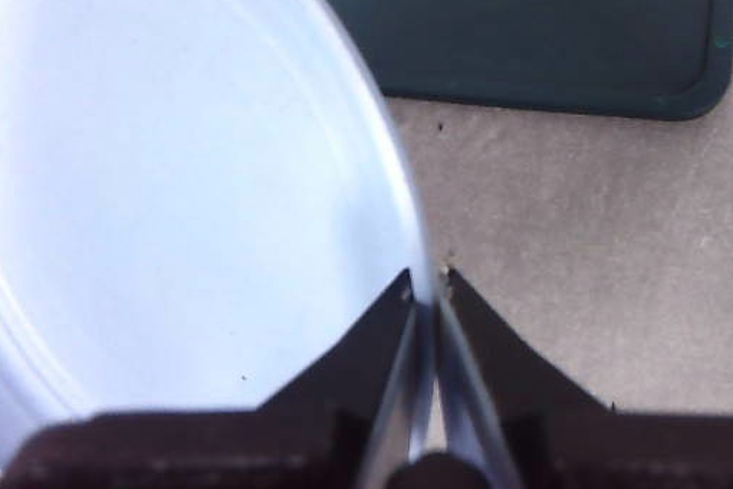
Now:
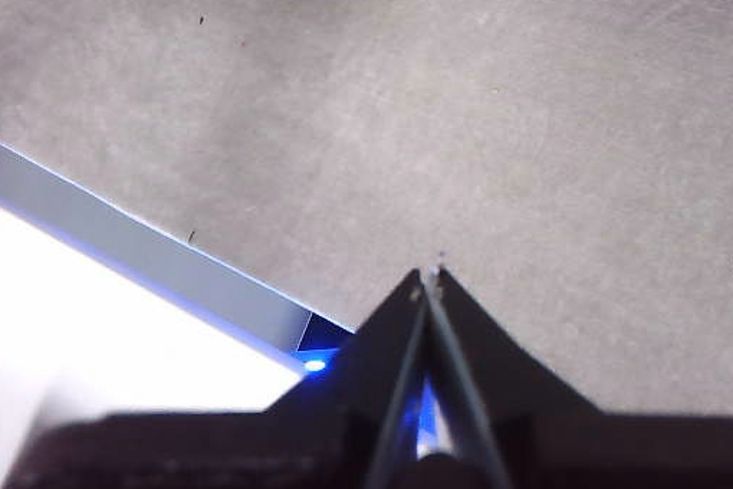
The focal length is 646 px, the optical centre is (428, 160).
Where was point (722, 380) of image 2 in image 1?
out of view
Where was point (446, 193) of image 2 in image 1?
hidden
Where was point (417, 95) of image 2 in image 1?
hidden
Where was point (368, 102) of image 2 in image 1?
hidden
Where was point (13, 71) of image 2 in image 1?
out of view
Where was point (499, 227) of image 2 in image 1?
hidden
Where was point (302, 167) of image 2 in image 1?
hidden
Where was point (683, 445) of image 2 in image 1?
on the gripper
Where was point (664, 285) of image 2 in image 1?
hidden
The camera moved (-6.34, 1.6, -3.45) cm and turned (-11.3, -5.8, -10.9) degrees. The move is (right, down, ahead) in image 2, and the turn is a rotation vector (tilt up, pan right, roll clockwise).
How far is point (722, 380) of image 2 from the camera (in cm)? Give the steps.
In image 1: out of view, so can't triangulate
Depth ≈ 33.7 cm
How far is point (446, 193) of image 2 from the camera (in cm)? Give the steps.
In image 1: hidden, so can't triangulate
Depth ≈ 40.0 cm
